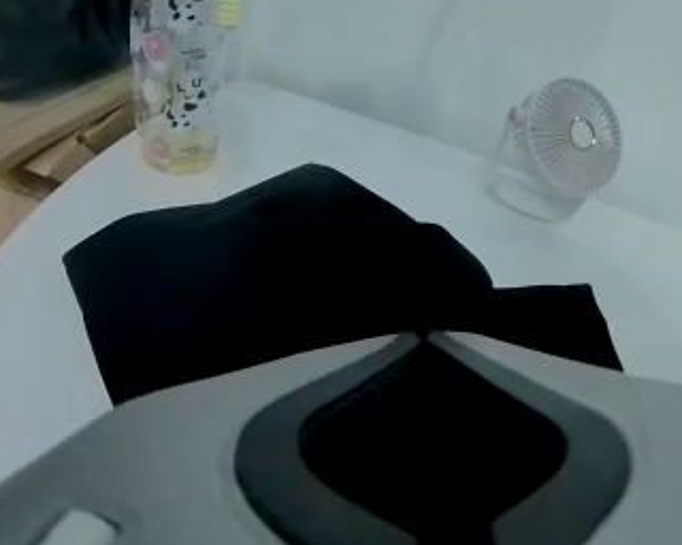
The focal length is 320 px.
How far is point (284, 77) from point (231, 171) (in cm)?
23.2

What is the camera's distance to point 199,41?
186 millimetres

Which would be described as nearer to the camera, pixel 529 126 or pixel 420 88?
pixel 529 126

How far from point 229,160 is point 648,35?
67.3 cm

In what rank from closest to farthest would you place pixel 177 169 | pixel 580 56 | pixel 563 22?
pixel 177 169
pixel 563 22
pixel 580 56

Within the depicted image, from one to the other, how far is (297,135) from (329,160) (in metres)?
0.056

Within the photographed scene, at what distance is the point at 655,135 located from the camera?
41.8 centimetres

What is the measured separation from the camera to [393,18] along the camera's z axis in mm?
347

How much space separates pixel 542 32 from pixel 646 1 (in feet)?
0.694

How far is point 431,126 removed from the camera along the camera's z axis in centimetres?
47.2

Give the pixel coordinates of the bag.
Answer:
[263, 265]

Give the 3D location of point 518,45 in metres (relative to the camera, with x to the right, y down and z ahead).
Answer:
(0.255, -0.330, 0.345)

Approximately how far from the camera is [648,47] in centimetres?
29.1

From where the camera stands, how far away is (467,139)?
1.583ft

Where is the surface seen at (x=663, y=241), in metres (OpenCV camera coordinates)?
(0.610, -0.015, 0.432)

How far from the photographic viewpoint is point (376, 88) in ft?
1.421

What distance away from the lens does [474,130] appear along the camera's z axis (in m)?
0.468

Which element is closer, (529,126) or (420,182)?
(529,126)
